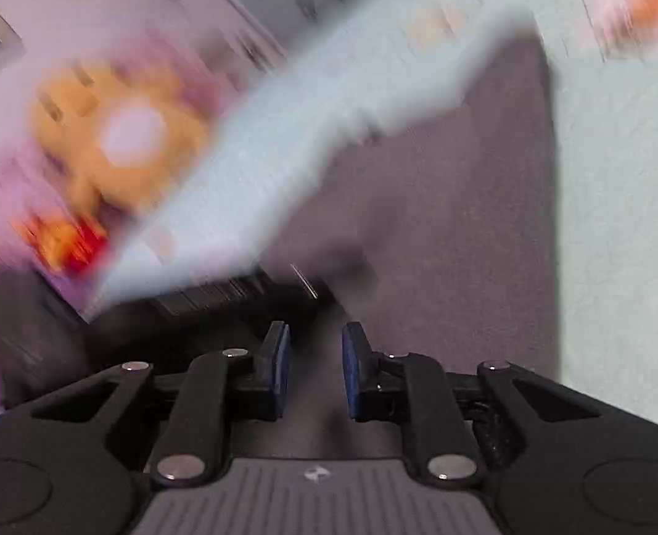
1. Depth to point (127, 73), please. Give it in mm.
1581 millimetres.
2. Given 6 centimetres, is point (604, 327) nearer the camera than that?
No.
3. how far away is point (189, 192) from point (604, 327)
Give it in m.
0.995 metres.
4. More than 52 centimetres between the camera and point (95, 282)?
Yes.
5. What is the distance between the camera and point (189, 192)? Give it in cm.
102.0 centimetres.
